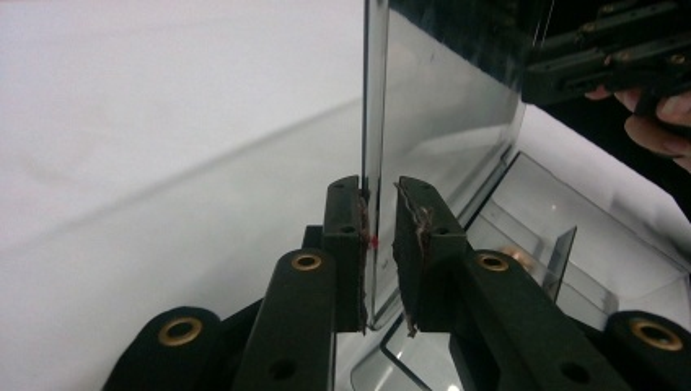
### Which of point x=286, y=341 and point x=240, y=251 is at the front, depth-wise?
point x=286, y=341

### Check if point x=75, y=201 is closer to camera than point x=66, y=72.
Yes

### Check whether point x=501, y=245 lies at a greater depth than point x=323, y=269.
Yes

